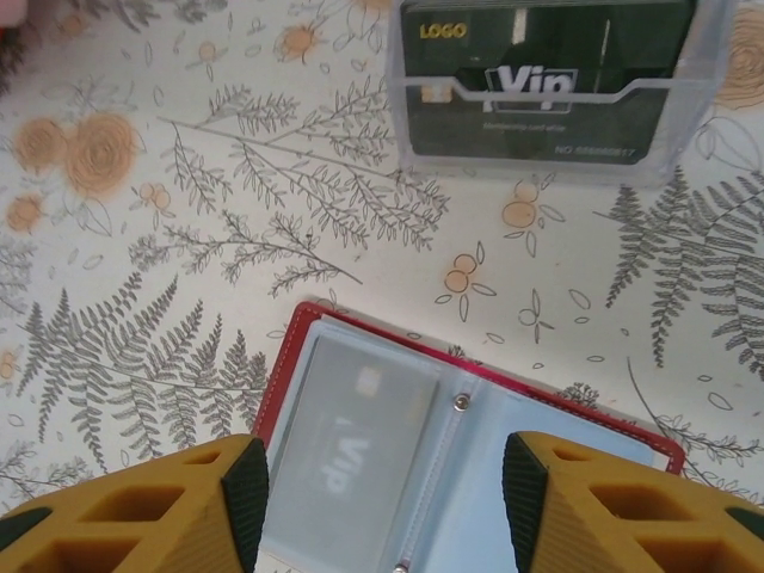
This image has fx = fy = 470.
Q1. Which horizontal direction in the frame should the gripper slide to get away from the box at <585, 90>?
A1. left

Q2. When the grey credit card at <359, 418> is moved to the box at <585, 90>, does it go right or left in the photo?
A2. right

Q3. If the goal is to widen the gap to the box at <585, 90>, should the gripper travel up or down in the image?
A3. down

